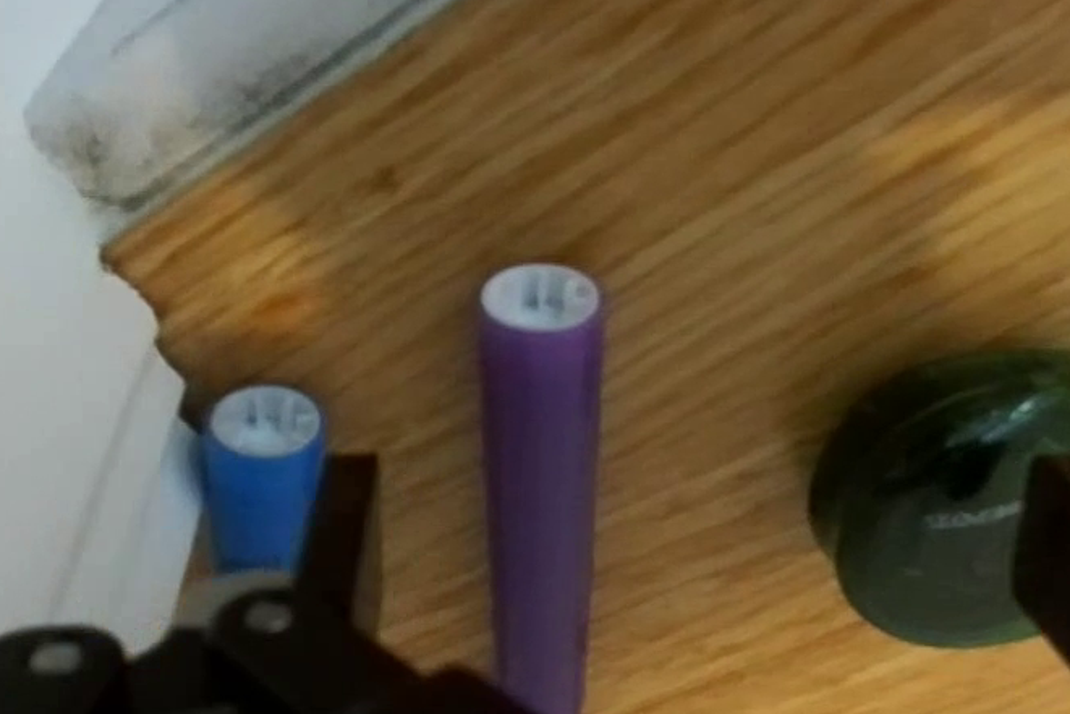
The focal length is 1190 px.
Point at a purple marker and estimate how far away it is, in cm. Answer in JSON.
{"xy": [539, 323], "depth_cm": 16.1}
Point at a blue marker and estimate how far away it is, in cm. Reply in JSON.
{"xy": [266, 433], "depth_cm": 17.7}
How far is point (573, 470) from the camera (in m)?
0.18
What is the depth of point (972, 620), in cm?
18.4
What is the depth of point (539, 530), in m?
0.18
